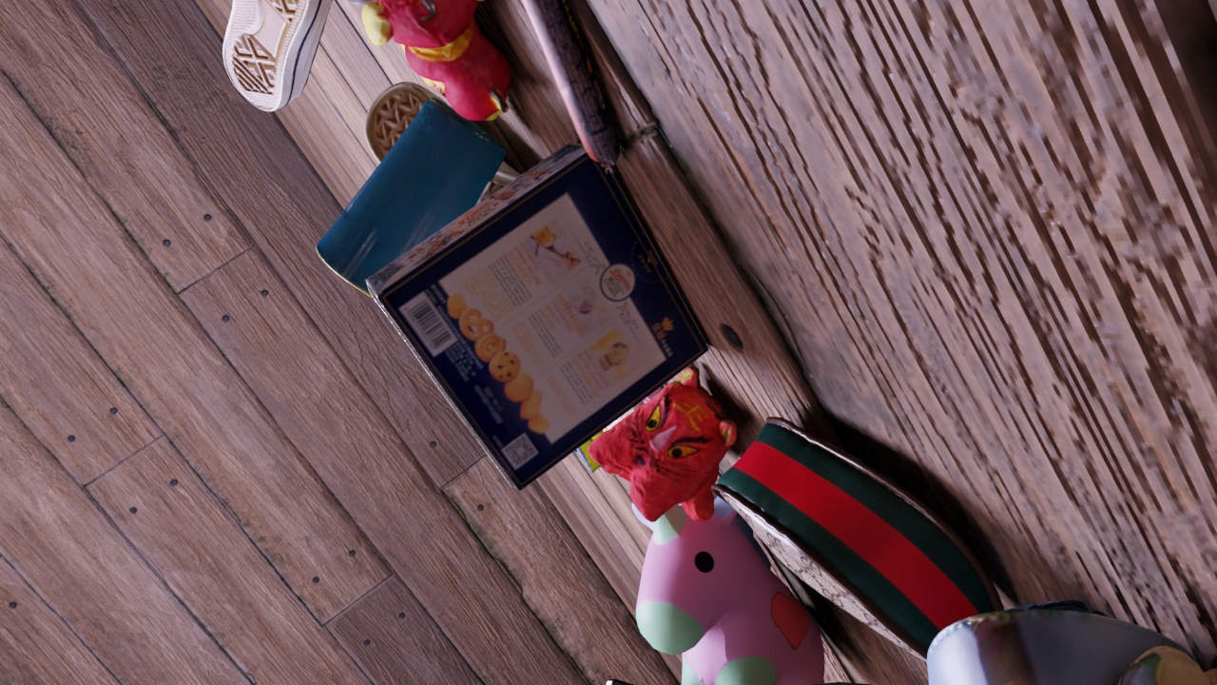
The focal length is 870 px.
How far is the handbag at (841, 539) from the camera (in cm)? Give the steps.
Endpoints: (761, 428), (1001, 607)
Real size ≈ 15.5 cm
Size in pixels = √((1001 - 761)² + (607 - 428)²) = 299 px
Depth = focal length × real size / size in pixels = 870 × 15.5 / 299 = 45.1 cm
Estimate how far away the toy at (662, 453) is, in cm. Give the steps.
Endpoints: (632, 502), (735, 424)
Real size ≈ 8.9 cm
Size in pixels = √((735 - 632)² + (502 - 424)²) = 129 px
Depth = focal length × real size / size in pixels = 870 × 8.9 / 129 = 60.0 cm
